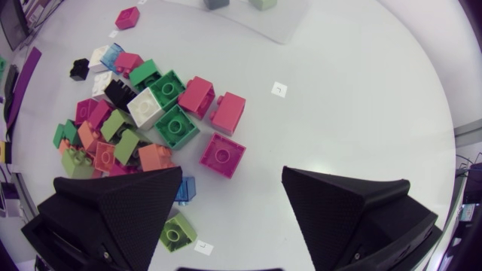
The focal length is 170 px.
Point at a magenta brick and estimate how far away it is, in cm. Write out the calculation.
Location: (222, 155)
Edges: (206, 147), (238, 163)
Size in the image = sqrt((238 - 206)**2 + (163 - 147)**2) = 36 px
Physical size ~ 3.1 cm
Distance = focal length * physical size / size in the image = 170 * 3.1 / 36 = 14.6 cm
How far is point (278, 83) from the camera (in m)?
0.187
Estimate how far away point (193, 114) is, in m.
0.167
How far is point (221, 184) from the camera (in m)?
0.165
